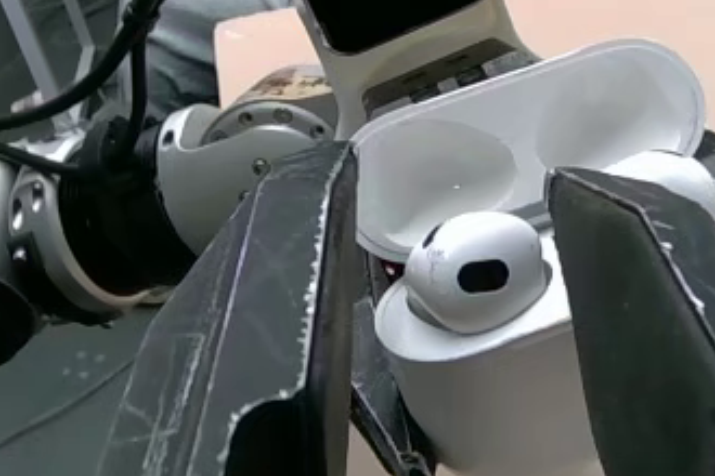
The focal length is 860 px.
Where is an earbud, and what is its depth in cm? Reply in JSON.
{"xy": [479, 271], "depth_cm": 12.1}
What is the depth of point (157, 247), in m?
0.297
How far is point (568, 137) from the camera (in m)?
0.167
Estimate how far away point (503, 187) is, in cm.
16.6
